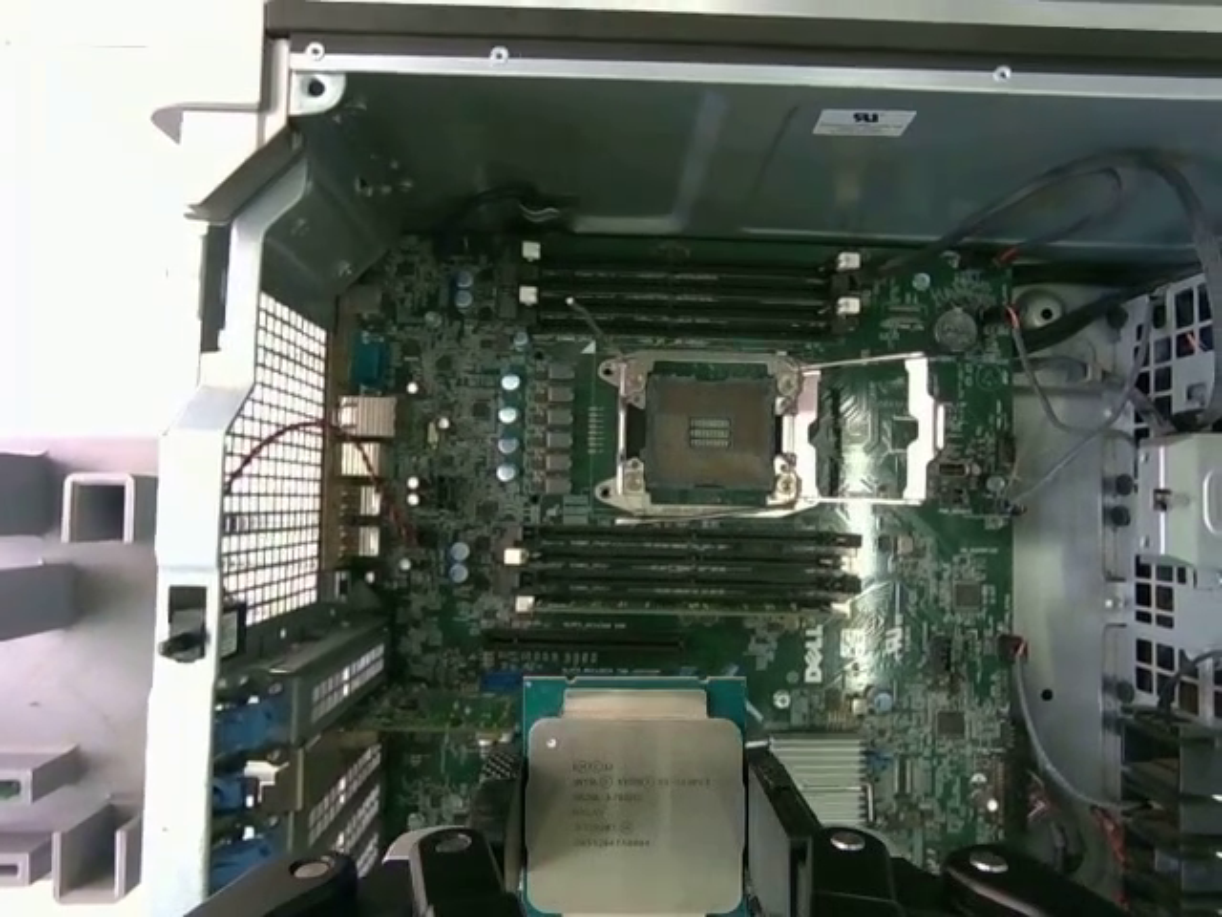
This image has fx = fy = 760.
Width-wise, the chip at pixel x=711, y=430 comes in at 5.8 cm.
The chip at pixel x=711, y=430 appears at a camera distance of 34.7 cm.
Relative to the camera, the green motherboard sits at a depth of 34.6 cm.
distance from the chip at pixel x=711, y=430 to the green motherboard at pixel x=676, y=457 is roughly 2.0 cm
